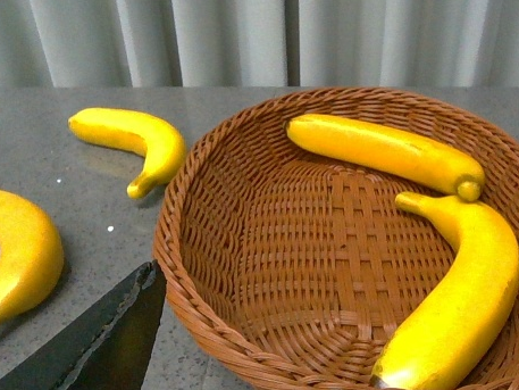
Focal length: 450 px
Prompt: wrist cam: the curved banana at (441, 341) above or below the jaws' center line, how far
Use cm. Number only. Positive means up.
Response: -11.1

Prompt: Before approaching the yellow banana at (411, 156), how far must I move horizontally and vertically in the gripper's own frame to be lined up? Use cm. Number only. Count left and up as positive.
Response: -8.5, -10.8

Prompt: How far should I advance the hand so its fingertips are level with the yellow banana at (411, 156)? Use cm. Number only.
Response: 25.2

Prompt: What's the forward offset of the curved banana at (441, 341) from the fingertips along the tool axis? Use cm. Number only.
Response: 7.0

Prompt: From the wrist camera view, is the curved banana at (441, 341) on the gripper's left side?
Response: no

